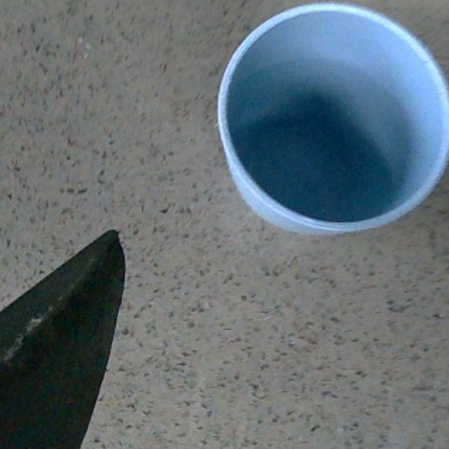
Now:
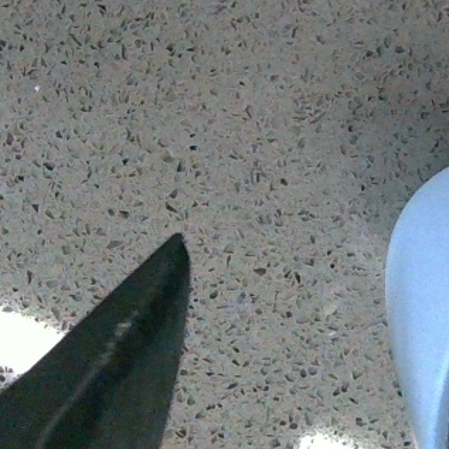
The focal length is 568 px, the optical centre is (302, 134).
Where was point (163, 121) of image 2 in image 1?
[90, 123]
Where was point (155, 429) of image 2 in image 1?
on the gripper
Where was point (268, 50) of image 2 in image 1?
[149, 75]
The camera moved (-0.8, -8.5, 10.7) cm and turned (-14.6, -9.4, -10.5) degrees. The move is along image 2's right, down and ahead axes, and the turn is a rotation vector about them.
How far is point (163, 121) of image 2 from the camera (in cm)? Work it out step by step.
In image 1: (90, 123)
Lens distortion: small
Corrected for the turn = (90, 123) rotated by (14.6, 9.4, 10.5) degrees = (203, -52)
Disparity in y = -52 - 121 = -173 px
Pixels from centre = -52 - 134 = -186 px
Depth = (focal length × move down - pixels from centre × move ahead) / disparity = (568 × (-8.5) - (-186) × 10.7) / (-173) = (-4828 - (-1990.2)) / (-173) = -2837.8 / (-173) = 16.4 cm
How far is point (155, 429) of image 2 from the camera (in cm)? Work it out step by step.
In image 1: it moves with the camera, so can't triangulate
Depth ≈ 8.4 cm
